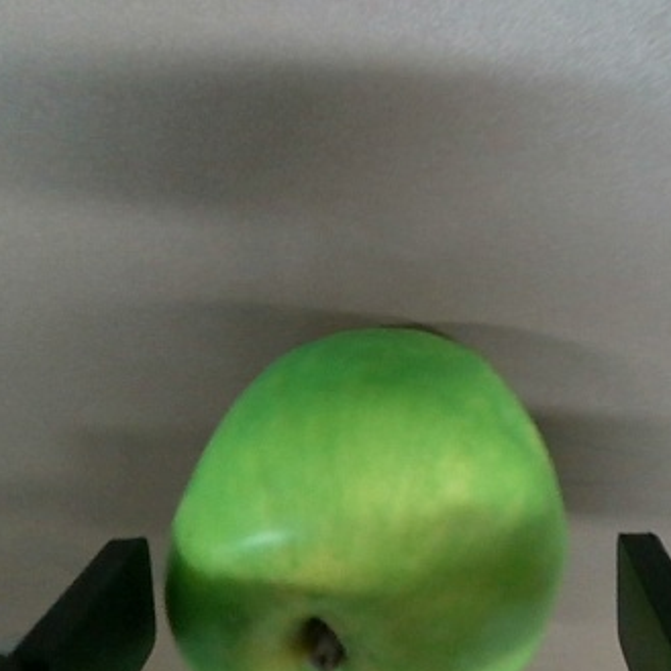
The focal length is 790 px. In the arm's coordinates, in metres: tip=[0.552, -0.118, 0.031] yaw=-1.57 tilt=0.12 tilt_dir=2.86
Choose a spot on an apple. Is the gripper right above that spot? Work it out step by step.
Apple: pixel (372, 539)
Spot straight below the gripper: (385, 549)
Error right in the picture ≈ 0.002 m
Error up in the picture ≈ 0.023 m
Picture right, in the arm's axes = (cos(yaw), sin(yaw)) = (cos(-1.57), sin(-1.57)) = (0.001, -1.000)
Picture up, in the arm's axes = (-sin(yaw), cos(yaw)) = (1.000, 0.001)
Move = error right × picture right + error up × picture up = 0.002 × (0.001, -1.000) + 0.023 × (1.000, 0.001) = (0.023, -0.002) m
Target = tip + move = (0.552, -0.118) + (0.023, -0.002) = (0.575, -0.120) m
Distance to move = √(0.023² + (-0.002)²) = 0.023 m
Lined up (within 0.02 m)? 0.023 ≥ 0.02, so no
